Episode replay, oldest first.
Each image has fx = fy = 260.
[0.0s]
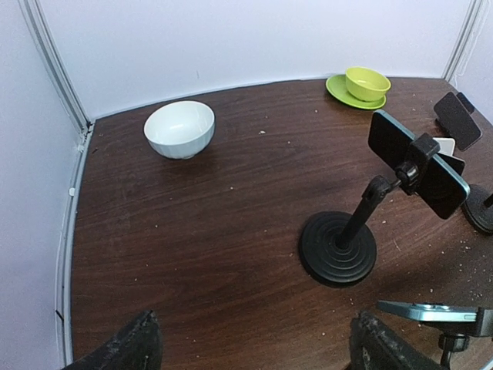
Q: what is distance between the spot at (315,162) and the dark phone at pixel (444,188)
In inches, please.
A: 9.5
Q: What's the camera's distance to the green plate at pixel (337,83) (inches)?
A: 22.8
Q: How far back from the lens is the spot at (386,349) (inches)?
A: 2.5
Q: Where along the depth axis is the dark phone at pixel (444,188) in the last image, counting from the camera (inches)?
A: 8.8
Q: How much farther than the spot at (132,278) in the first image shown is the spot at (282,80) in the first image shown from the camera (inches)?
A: 11.7
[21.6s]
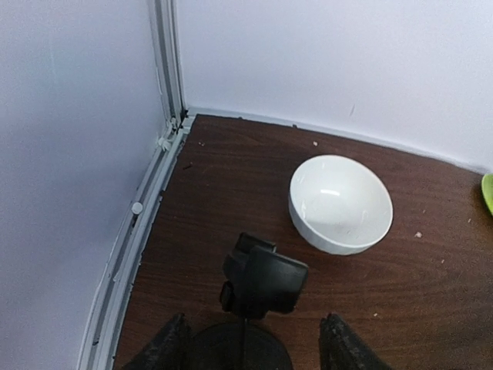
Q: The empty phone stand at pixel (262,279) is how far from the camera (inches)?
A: 3.9
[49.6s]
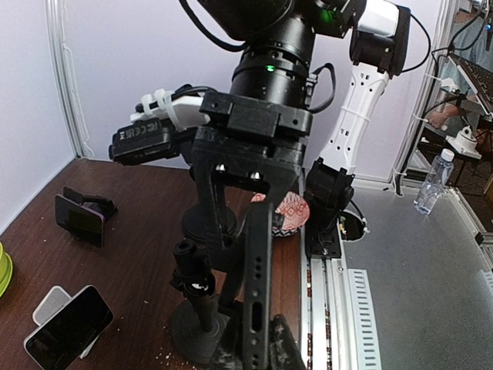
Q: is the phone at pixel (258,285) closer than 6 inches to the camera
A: yep
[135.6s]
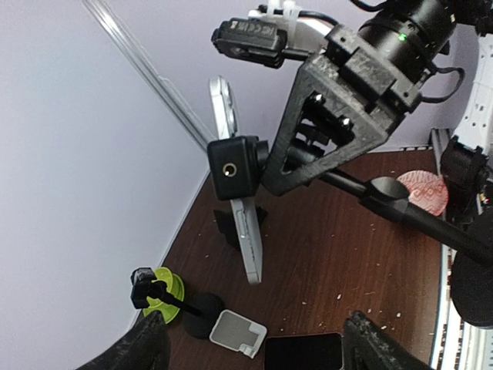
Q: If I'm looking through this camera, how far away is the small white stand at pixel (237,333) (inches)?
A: 16.6
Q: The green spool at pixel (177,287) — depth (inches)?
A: 24.0
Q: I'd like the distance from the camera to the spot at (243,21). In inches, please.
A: 6.2
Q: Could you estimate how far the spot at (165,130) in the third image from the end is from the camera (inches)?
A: 17.4
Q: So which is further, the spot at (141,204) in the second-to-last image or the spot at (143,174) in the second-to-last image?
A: spot at (143,174) in the second-to-last image
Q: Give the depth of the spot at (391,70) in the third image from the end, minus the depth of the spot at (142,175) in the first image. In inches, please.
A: -3.4
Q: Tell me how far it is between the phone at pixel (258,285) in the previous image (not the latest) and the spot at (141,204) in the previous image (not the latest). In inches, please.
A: 21.9
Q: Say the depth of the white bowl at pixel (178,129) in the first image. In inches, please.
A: 17.6
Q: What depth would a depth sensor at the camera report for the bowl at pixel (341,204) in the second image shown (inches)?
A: 12.2
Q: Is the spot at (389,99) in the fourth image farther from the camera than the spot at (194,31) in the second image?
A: nope
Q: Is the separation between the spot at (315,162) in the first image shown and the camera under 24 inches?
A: yep
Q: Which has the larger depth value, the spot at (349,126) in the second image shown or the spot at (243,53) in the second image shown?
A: spot at (349,126) in the second image shown
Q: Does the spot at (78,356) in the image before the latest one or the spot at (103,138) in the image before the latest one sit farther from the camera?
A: spot at (103,138) in the image before the latest one
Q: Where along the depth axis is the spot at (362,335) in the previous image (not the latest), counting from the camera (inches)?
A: 13.6
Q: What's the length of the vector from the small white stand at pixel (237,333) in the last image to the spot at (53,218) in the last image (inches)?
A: 19.8
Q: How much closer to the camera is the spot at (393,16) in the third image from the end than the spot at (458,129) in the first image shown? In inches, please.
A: 7.4
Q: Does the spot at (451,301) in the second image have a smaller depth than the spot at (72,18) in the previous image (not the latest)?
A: yep
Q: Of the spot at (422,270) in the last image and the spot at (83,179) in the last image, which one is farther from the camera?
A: spot at (83,179) in the last image
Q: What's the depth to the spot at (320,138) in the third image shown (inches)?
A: 26.6
